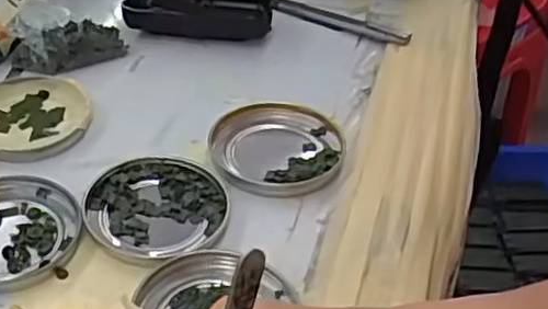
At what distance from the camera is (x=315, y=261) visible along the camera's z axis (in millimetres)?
374

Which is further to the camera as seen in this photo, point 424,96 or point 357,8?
point 357,8

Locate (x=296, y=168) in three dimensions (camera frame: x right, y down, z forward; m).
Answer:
(0.012, 0.008, 0.417)

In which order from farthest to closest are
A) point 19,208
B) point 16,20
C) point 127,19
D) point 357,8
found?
point 357,8 → point 127,19 → point 16,20 → point 19,208

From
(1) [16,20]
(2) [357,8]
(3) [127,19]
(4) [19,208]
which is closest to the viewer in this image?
(4) [19,208]

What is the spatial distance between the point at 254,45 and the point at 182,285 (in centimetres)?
24.3

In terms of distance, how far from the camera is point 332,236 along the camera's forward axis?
0.386 metres

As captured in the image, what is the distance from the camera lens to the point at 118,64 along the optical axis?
1.639 feet

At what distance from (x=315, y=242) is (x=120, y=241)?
0.341ft

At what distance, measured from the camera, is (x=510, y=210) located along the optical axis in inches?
46.03

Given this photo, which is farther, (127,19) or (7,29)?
(127,19)

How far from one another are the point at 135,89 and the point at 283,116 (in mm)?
112

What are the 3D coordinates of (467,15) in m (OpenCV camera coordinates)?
(0.146, -0.106, 0.583)

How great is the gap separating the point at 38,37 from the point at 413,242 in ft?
0.915

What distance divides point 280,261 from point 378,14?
271 millimetres

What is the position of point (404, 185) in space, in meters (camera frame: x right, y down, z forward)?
(0.072, 0.018, 0.416)

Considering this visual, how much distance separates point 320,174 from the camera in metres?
0.416

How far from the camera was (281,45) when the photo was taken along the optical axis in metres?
0.543

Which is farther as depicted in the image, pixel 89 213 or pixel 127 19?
pixel 127 19

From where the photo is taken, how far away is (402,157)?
436 mm

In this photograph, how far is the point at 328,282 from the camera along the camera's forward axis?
360mm

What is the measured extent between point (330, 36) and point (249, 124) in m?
0.130

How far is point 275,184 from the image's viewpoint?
0.411 meters
